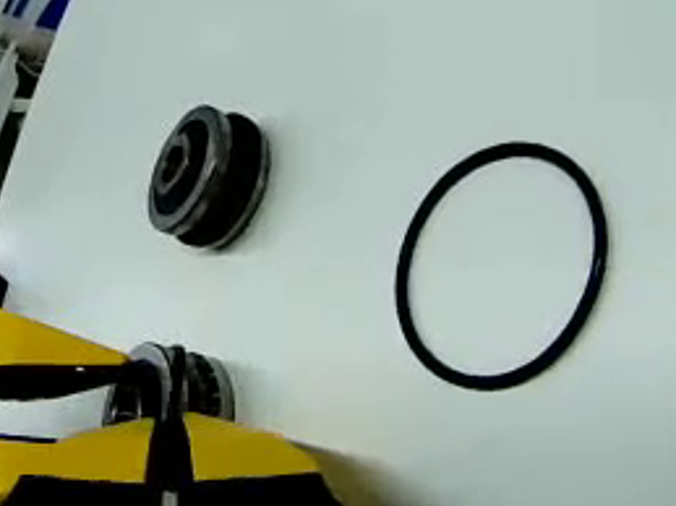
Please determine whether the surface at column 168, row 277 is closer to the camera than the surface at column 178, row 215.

No.

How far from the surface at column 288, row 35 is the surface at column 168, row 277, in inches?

3.6

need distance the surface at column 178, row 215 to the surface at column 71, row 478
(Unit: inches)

3.6

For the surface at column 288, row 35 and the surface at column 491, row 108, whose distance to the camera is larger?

surface at column 288, row 35

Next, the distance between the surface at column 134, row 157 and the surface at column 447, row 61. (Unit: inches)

7.1

